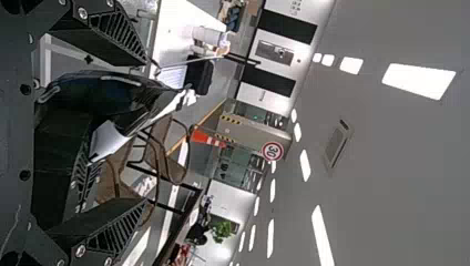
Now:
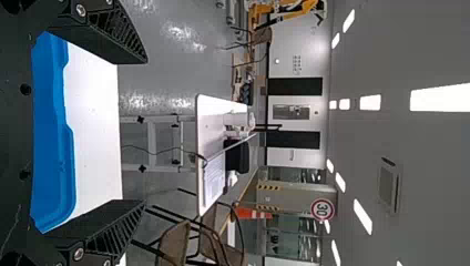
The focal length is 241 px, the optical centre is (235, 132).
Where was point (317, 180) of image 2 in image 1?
[278, 125]
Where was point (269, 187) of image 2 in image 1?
[232, 120]
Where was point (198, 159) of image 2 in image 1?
[151, 64]
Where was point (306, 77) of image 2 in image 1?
[302, 20]
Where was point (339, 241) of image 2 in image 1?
[279, 180]
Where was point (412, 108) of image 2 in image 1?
[384, 80]
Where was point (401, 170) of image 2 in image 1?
[351, 134]
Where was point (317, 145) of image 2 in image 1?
[289, 93]
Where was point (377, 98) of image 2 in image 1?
[359, 62]
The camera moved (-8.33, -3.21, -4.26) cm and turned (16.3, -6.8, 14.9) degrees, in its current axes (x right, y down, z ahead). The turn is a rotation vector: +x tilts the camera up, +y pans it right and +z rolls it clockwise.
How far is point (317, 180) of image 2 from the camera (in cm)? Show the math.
Same point in image 1: (278, 125)
Lens distortion: small
Without the rotation = (278, 125) rotated by (-16.3, 6.8, -14.9) degrees = (315, 179)
Parallax in x = 315 - 317 = -2 px, too small to triangulate
Estimated depth ≈ 972.5 cm
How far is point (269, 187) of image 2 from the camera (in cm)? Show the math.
Same point in image 1: (232, 120)
Lens distortion: small
Without the rotation = (232, 120) rotated by (-16.3, 6.8, -14.9) degrees = (267, 186)
Parallax in x = 267 - 269 = -2 px, too small to triangulate
Estimated depth ≈ 809.9 cm
